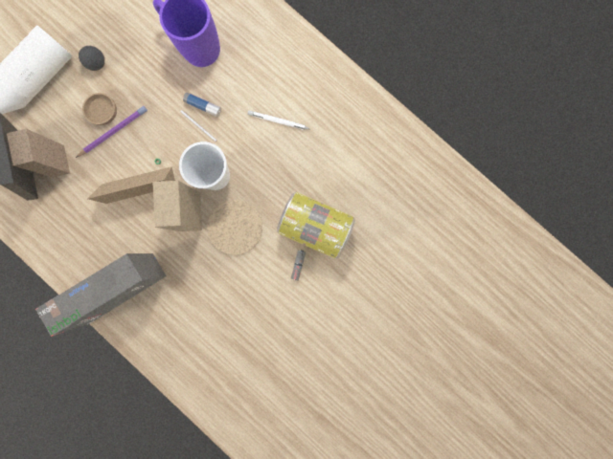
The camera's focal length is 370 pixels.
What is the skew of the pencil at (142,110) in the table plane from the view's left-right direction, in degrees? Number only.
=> 36
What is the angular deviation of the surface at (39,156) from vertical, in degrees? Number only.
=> 0
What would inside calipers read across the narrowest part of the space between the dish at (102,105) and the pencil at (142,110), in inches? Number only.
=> 0.4
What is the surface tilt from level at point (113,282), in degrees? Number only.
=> 0
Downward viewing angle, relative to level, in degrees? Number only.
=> 86
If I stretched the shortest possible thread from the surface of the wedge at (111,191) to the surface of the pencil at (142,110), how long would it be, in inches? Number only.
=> 2.3
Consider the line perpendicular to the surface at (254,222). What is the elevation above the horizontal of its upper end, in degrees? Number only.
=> 90
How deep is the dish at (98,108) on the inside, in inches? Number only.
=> 0.4
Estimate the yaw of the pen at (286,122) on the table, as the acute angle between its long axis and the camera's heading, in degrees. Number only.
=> 75
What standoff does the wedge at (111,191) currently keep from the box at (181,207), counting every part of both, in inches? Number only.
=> 0.6
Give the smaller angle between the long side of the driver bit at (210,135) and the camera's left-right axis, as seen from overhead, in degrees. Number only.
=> 41
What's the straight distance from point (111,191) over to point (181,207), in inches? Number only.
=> 5.6
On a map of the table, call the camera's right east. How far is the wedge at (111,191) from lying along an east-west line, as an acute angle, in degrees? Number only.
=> 14
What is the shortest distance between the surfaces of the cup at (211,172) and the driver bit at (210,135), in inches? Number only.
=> 1.4
